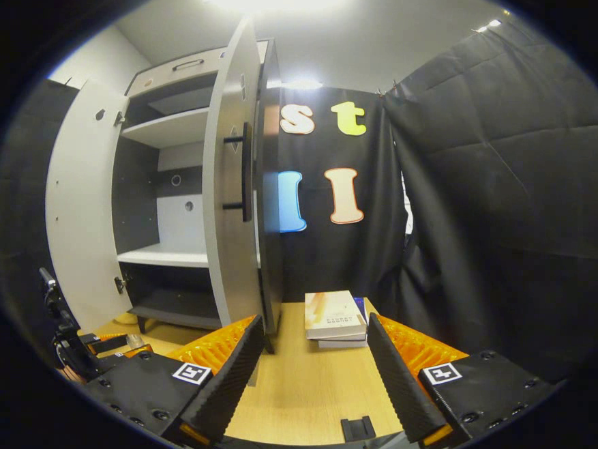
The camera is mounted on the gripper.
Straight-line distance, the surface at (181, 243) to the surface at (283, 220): 45 centimetres.
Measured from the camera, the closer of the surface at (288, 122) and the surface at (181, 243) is the surface at (181, 243).
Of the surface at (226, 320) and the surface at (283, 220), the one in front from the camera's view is the surface at (226, 320).
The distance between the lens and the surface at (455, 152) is 62 centimetres.
